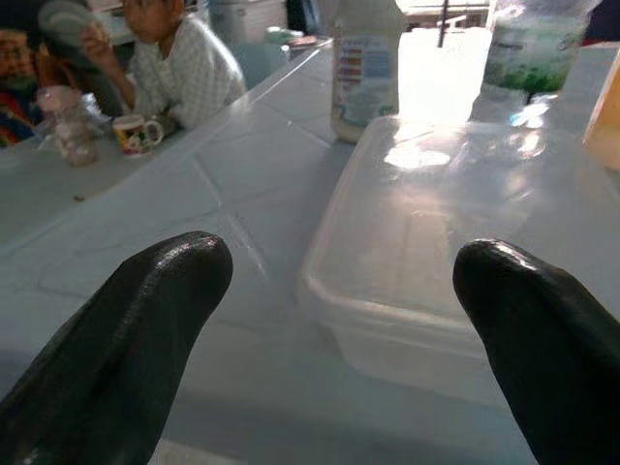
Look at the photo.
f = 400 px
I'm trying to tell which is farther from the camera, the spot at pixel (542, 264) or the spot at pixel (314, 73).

the spot at pixel (314, 73)

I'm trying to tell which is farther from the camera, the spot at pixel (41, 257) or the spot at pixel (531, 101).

the spot at pixel (531, 101)

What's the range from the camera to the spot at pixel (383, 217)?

approximately 23.2 centimetres

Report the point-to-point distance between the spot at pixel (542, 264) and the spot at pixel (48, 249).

approximately 23.8 centimetres

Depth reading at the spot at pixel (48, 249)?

approximately 21.9 centimetres

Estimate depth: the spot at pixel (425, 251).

approximately 20.9 centimetres

